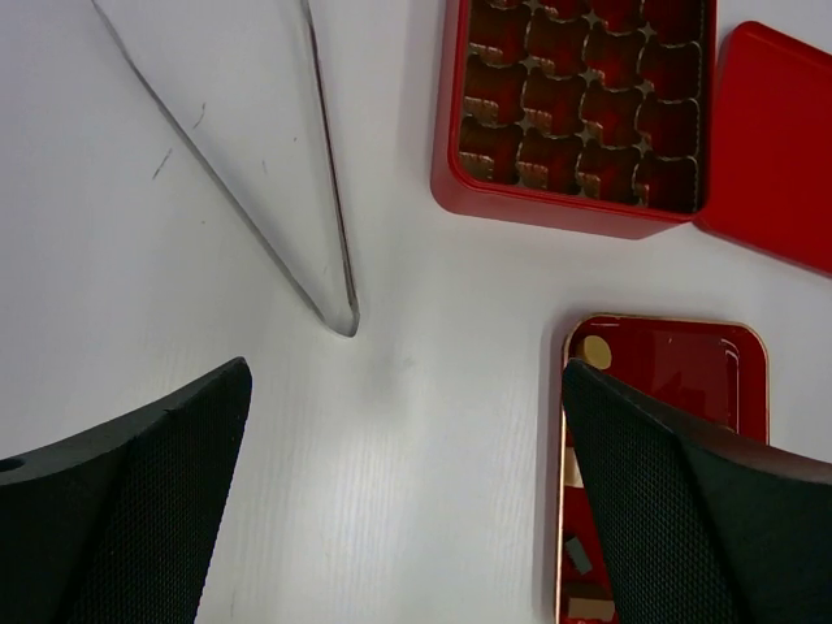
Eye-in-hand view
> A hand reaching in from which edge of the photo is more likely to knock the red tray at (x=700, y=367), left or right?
right
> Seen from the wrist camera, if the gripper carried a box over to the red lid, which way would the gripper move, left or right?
right
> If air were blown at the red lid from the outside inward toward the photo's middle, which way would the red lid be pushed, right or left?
left
